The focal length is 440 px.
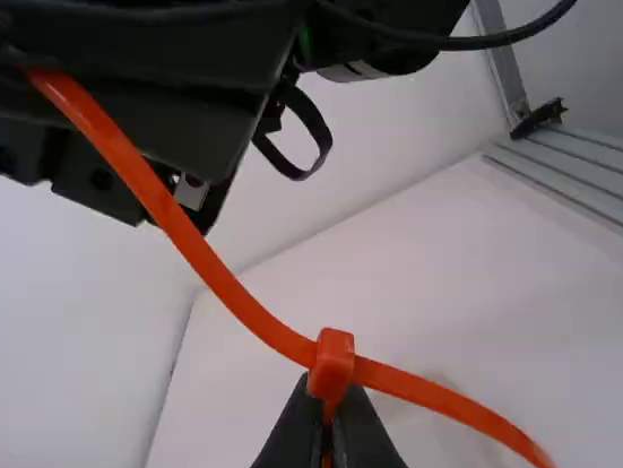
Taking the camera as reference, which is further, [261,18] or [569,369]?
[569,369]

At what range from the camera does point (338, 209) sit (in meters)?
0.941

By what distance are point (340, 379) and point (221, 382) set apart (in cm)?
62.9

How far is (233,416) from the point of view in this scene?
1.915ft

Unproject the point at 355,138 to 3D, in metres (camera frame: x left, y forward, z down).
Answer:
(-0.089, 0.882, -0.191)

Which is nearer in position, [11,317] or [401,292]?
[11,317]

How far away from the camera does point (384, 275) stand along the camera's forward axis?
0.693 metres

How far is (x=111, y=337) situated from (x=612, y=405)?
637mm

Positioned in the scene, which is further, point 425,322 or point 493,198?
point 493,198

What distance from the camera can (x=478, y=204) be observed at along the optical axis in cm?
73.6

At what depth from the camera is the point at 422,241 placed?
72.3 cm

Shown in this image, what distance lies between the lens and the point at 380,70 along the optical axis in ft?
0.654

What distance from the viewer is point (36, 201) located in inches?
26.40

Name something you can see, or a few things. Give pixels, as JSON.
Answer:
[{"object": "thin red plastic cable tie", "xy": [226, 288]}]

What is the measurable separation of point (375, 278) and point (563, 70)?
21.01 inches

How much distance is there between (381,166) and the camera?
2.981 ft

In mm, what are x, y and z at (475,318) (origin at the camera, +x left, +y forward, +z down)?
(-196, 520, 101)

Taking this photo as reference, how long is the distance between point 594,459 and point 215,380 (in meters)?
0.502
